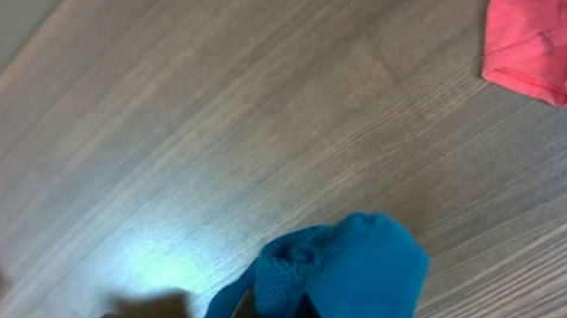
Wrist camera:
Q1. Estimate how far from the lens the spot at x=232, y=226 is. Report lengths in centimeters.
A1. around 38.6 centimeters

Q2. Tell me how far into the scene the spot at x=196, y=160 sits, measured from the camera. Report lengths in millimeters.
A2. around 402 millimeters

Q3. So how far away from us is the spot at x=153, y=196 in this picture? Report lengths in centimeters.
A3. around 41.8 centimeters

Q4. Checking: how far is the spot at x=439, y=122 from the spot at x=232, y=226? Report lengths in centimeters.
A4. around 21.5 centimeters

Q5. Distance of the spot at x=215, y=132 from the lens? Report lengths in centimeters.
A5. around 39.5 centimeters

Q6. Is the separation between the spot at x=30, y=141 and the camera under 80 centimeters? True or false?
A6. true

